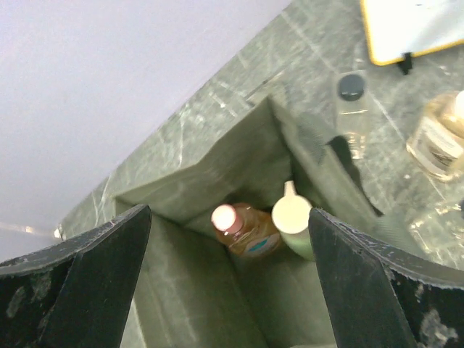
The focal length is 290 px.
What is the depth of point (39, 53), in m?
0.454
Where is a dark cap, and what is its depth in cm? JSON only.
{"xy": [351, 85], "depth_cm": 37.6}
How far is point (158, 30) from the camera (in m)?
0.552
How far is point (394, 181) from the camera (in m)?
0.484
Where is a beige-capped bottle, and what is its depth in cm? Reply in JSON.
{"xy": [436, 144], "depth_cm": 39.1}
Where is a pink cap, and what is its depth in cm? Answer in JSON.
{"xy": [226, 220], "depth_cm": 34.6}
